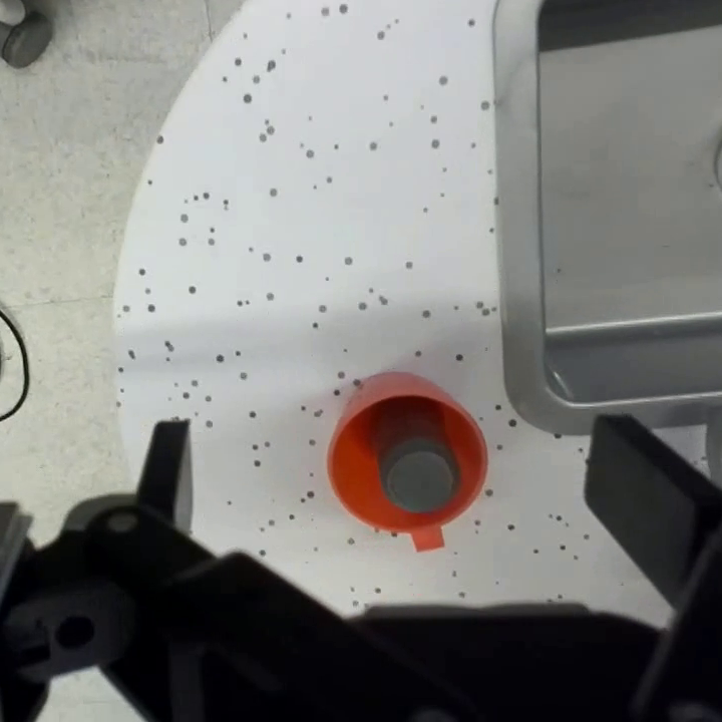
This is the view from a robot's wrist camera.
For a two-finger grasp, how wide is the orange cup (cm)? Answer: 5.9 centimeters
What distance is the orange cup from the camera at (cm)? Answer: 26.9 centimeters
